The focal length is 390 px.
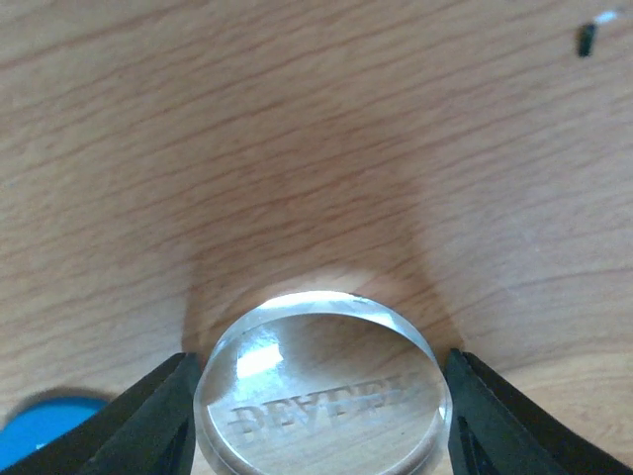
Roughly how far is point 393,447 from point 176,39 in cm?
10.8

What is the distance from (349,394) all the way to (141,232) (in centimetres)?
6.3

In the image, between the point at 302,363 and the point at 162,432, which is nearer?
the point at 162,432

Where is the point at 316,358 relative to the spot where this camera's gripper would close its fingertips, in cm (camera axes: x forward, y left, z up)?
(-0.3, 0.1, 0.5)

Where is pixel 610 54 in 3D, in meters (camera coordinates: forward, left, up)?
(0.073, -0.056, 0.035)

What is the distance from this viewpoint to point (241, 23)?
0.07 m

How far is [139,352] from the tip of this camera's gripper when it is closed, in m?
0.04

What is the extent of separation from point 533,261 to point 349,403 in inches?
2.17

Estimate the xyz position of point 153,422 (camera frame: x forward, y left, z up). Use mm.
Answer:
(61, 26, -29)

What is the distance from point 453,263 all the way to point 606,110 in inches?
1.68

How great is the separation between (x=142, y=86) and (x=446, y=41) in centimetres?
6.0

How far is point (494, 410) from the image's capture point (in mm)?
64

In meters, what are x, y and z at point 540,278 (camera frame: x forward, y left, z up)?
(0.088, -0.051, -0.010)

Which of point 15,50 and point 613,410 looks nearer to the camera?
point 15,50

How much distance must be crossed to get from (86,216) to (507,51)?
93 mm

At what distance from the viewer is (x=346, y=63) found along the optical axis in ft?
0.24

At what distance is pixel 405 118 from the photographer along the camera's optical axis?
0.254ft

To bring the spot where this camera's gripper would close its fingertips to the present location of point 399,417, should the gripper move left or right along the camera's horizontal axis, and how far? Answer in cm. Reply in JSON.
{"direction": "right", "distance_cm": 2.0}

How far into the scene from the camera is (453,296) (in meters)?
0.09

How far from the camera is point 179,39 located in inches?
2.88

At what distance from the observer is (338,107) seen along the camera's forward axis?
7.7 centimetres

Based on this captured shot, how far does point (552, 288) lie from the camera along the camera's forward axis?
8.9 centimetres

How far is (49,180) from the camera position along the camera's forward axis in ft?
0.27

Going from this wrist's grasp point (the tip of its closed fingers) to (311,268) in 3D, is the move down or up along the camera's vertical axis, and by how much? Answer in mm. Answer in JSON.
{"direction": "up", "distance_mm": 27}
